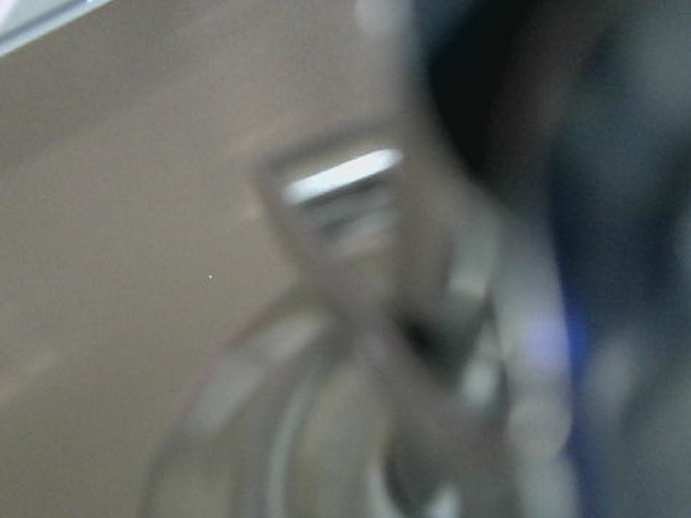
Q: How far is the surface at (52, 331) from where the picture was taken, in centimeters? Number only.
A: 25.8
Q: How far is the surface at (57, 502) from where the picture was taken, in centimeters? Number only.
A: 30.4
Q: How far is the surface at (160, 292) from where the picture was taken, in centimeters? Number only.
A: 27.5
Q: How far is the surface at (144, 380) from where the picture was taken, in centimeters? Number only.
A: 29.5
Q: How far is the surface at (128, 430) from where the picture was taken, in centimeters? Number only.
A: 30.4
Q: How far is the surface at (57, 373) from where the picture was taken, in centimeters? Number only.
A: 26.9
